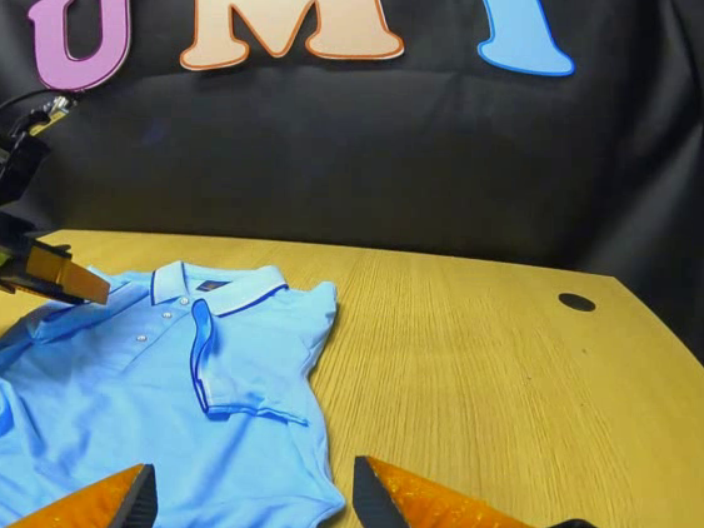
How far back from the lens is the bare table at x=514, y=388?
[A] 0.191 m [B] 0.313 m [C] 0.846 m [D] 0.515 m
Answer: [B]
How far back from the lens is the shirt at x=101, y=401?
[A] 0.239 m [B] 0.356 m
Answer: [A]
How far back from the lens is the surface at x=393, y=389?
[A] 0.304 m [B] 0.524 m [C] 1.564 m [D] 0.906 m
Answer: [A]
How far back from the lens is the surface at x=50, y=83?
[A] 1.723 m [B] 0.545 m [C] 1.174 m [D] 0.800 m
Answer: [B]
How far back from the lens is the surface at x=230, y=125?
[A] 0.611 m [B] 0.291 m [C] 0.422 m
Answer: [A]
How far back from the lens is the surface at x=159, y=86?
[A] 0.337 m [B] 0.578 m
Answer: [B]
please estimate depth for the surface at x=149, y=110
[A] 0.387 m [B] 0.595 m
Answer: [B]
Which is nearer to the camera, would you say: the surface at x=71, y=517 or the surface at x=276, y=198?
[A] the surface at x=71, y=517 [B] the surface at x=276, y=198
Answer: [A]
